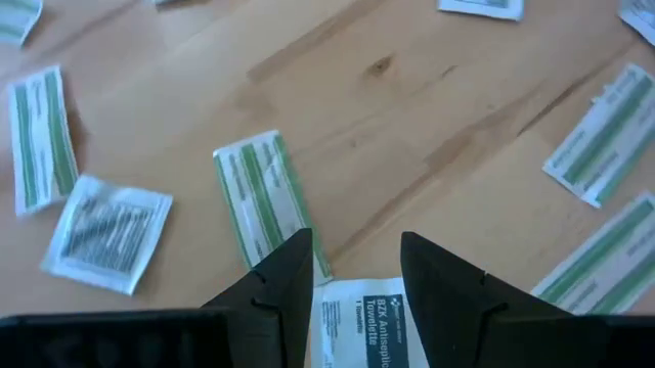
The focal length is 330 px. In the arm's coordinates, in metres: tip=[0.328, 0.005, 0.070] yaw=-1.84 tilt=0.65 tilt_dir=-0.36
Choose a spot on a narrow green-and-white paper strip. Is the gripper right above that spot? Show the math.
Narrow green-and-white paper strip: at (44, 158)
Spot straight below the gripper: (342, 260)
Error right in the picture ≈ -0.170 m
Error up in the picture ≈ 0.058 m
Picture right, in the arm's axes = (cos(yaw), sin(yaw)) = (cos(-1.84), sin(-1.84)) = (-0.266, -0.964)
Picture up, in the arm's axes = (-sin(yaw), cos(yaw)) = (0.964, -0.266)
Move = error right * picture right + error up * picture up = -0.170 * (-0.266, -0.964) + 0.058 * (0.964, -0.266) = (0.101, 0.148) m
Goal = tip + move = (0.328, 0.005) + (0.101, 0.148) = (0.429, 0.153) m
Length of the move = sqrt(0.101^2 + 0.148^2) = 0.179 m
Lined up (within 0.02 m)? 0.179 >= 0.02, so no
